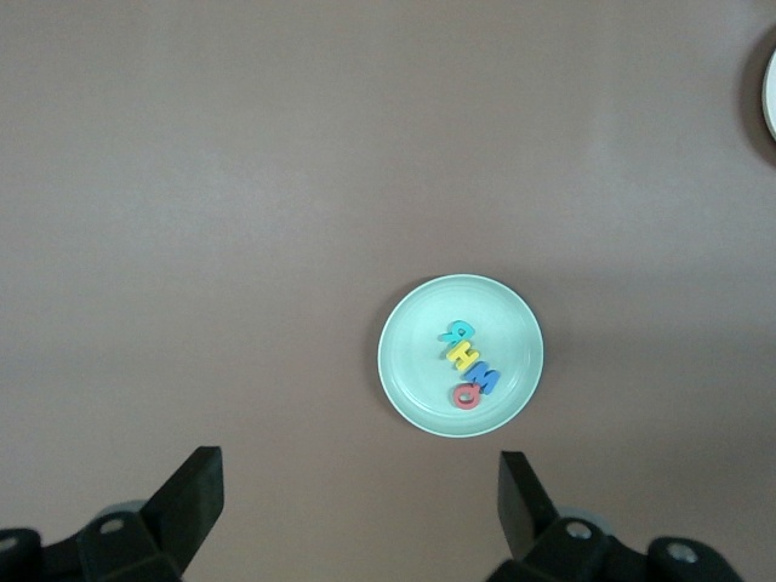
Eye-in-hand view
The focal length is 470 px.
Input: how far is the light blue plate located at <418, 378> in front of gripper along the direction its pointing
A) 41 cm
B) 164 cm
C) 104 cm
D) 66 cm
Output: A)
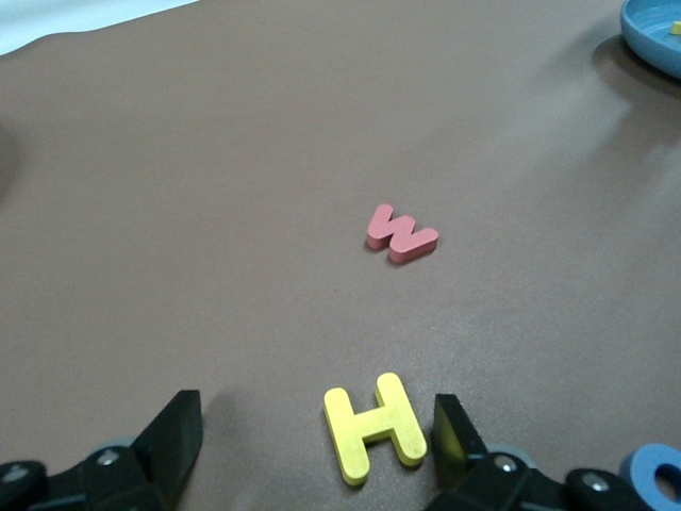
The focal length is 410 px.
Input: how far is the light blue plate located at <646, 42> in front of gripper along the direction its pointing
A) 34 cm
B) 17 cm
Output: B)
